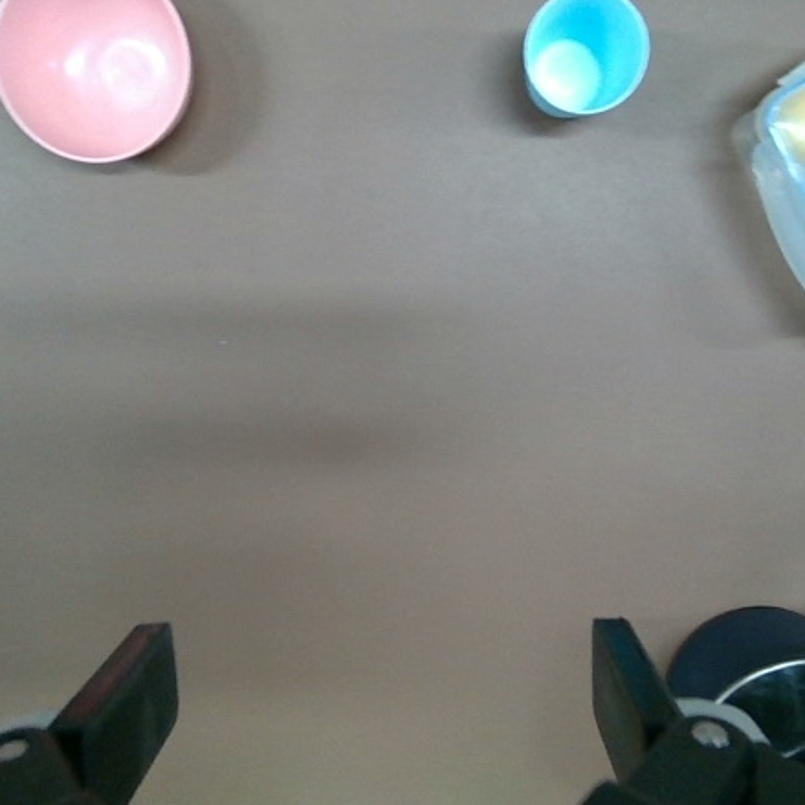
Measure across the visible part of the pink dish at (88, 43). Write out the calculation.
Physical size ≈ 13.9 cm
Opposite edges: (2, 100), (177, 12)
Size in the image = sqrt((177 - 2)^2 + (100 - 12)^2) = 196 px
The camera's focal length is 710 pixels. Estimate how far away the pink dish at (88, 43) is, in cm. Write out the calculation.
Distance from the camera = focal length * physical size / size in the image = 710 * 13.9 / 196 = 50.4 cm
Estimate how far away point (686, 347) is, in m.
0.565
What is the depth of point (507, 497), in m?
0.588
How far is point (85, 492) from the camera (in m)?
0.594
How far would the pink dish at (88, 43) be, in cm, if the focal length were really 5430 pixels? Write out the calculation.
Distance from the camera = focal length * physical size / size in the image = 5430 * 13.9 / 196 = 385.1 cm
